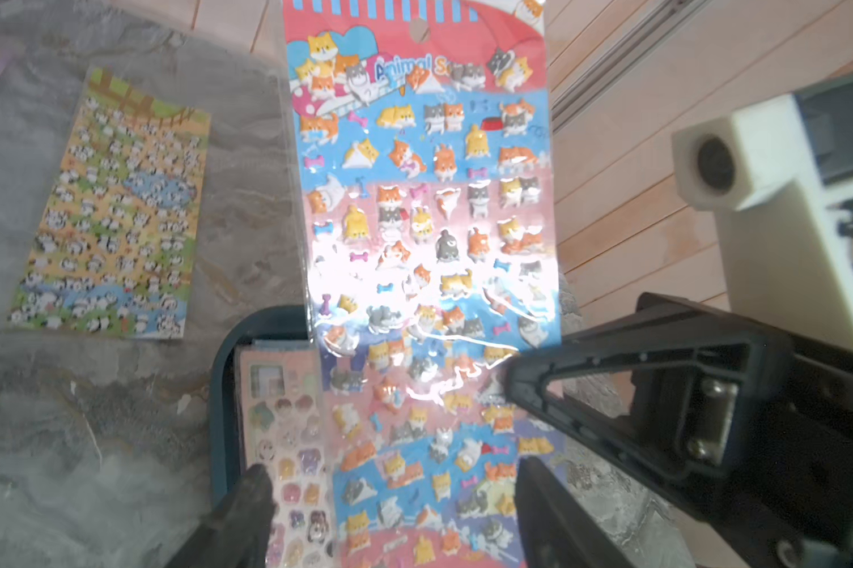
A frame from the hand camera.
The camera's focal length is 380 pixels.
From the hand camera, give the red-and-blue sticker sheet at x=426, y=242's vertical offset from the gripper centerline. Tell me briefly.

That's 1.3 inches up, gripper frame.

Say the depth of the red-and-blue sticker sheet at x=426, y=242. Tell me briefly.

Depth: 5.3 inches.

Test item: indicate whether the red-and-blue sticker sheet at x=426, y=242 is located left or right of the gripper. Tell me briefly.

Easy: right.

